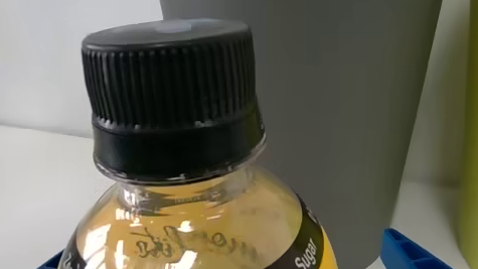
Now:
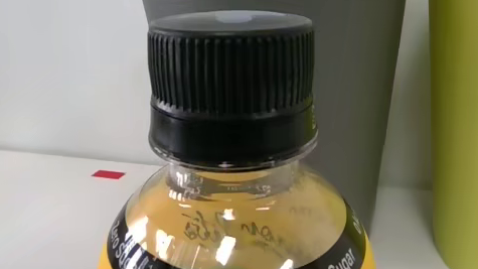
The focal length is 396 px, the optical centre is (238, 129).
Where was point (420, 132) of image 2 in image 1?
[450, 126]
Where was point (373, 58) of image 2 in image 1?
[405, 44]
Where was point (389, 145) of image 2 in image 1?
[416, 138]
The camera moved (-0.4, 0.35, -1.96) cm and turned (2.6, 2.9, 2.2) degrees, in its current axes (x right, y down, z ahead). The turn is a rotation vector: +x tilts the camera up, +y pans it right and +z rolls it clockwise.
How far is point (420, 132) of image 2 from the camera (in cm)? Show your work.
In image 1: (450, 126)
Lens distortion: small
Without the rotation = (450, 126) rotated by (-2.6, -2.9, -2.2) degrees = (425, 136)
Shift in x = 425 − 420 = 5 px, too small to triangulate
Estimated depth ≈ 39.9 cm
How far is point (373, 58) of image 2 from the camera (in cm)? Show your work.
In image 1: (405, 44)
Lens distortion: small
Without the rotation = (405, 44) rotated by (-2.6, -2.9, -2.2) degrees = (378, 58)
Shift in x = 378 − 373 = 5 px, too small to triangulate
Estimated depth ≈ 24.5 cm
